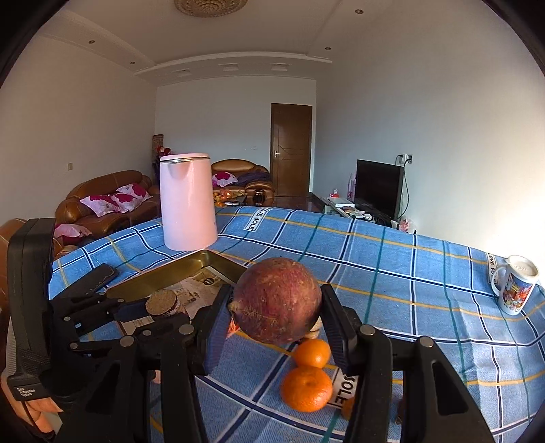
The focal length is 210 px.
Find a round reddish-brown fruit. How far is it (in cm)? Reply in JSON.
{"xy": [278, 300], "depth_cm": 9.3}
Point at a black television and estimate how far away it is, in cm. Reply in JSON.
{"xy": [378, 187], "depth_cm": 166.4}
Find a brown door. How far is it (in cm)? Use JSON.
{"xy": [291, 150], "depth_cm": 420.2}
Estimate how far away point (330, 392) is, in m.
0.141
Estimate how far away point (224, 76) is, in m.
3.391
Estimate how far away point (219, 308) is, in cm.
8.8
